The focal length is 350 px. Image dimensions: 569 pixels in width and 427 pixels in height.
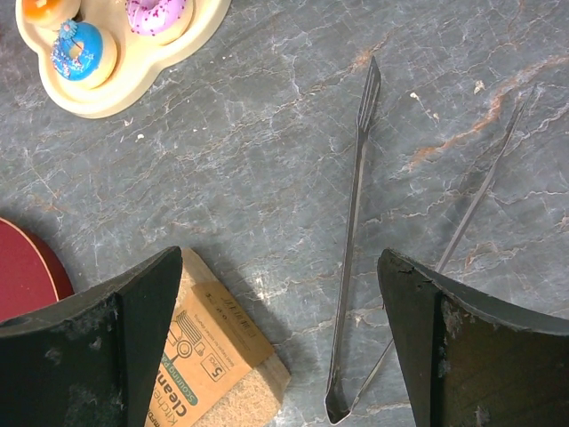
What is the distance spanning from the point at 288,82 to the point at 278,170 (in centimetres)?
8.3

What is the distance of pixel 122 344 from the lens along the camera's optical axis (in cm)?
9.6

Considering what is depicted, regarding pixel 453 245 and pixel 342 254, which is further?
pixel 342 254

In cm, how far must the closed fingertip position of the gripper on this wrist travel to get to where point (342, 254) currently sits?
14.6

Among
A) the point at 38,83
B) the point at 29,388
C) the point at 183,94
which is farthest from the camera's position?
the point at 38,83

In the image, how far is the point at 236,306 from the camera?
0.963 feet

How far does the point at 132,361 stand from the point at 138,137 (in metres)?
0.308

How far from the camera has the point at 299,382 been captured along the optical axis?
0.924 ft

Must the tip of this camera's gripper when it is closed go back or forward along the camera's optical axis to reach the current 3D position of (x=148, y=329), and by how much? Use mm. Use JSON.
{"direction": "back", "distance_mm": 35}

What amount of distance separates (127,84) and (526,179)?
0.371m

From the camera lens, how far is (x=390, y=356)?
0.866 feet

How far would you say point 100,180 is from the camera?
37.0cm

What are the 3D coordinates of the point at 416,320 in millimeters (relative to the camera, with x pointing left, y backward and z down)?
(-42, -109, 33)

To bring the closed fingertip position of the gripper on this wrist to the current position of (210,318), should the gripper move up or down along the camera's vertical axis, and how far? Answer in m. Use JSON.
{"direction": "down", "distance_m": 0.057}

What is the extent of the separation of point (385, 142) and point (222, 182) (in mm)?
149

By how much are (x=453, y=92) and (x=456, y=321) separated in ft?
0.809

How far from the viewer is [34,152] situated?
0.404 meters

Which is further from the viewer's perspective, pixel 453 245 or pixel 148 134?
pixel 148 134

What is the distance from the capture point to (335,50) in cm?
31.1

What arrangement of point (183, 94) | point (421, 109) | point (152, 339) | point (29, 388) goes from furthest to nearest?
point (183, 94), point (421, 109), point (152, 339), point (29, 388)

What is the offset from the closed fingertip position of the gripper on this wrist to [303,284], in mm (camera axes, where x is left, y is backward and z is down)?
(-19, -142, 40)

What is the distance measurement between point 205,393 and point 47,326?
0.669ft

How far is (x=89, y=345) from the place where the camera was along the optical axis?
79mm

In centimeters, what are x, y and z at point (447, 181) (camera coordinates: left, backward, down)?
(-12.8, -26.9, -2.6)

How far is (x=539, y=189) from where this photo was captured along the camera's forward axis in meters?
0.250

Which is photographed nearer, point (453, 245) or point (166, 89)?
point (453, 245)

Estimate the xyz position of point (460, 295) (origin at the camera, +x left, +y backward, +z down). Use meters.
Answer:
(-0.047, -0.092, 0.022)
